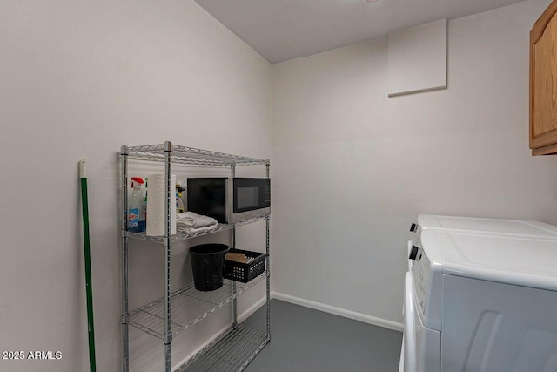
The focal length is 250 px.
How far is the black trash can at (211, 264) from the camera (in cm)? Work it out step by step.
Edge pixels: (208, 243), (208, 291)
Physical size ≈ 30.0 cm
Size in the image = 291 − 243 = 48 px
Distance = focal length × physical size / size in the image = 250 × 30.0 / 48 = 156.2 cm
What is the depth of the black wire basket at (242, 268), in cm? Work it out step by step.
Edge pixels: (223, 266), (265, 266)
Physical size ≈ 28.6 cm
Size in the image = 265 − 223 = 42 px
Distance = focal length × physical size / size in the image = 250 × 28.6 / 42 = 170.2 cm
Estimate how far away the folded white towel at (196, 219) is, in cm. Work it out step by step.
Edge pixels: (175, 217), (217, 223)
Physical size ≈ 23.3 cm
Size in the image = √((217 − 175)² + (223 − 217)²) = 42 px
Distance = focal length × physical size / size in the image = 250 × 23.3 / 42 = 138.7 cm
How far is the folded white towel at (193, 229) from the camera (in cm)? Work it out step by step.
Edge pixels: (176, 229), (216, 227)
Physical size ≈ 21.0 cm
Size in the image = √((216 − 176)² + (229 − 227)²) = 40 px
Distance = focal length × physical size / size in the image = 250 × 21.0 / 40 = 131.2 cm
